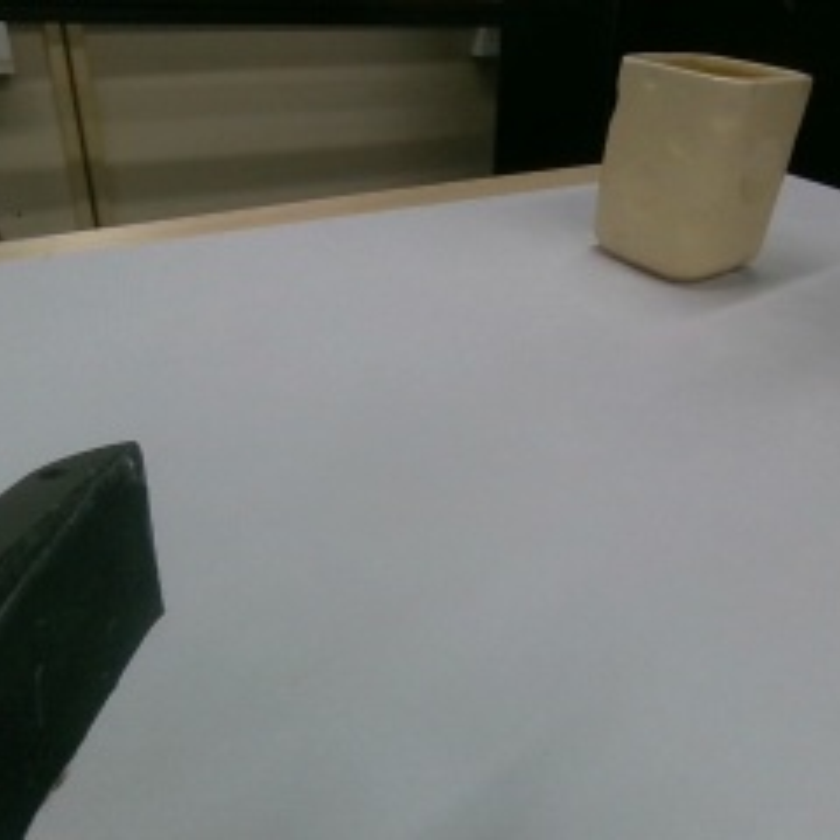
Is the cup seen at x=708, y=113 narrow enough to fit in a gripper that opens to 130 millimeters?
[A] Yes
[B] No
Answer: A
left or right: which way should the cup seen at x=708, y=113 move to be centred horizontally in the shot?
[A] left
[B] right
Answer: A
